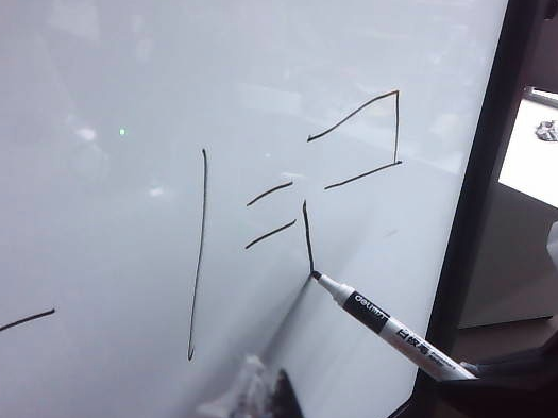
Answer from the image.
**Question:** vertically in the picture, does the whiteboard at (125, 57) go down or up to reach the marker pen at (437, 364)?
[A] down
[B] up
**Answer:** A

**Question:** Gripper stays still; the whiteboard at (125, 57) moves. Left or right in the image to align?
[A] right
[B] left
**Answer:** A

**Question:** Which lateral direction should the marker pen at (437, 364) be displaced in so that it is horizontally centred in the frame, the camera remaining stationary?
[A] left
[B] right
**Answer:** A

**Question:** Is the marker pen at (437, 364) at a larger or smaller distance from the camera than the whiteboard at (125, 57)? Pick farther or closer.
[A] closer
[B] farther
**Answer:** B

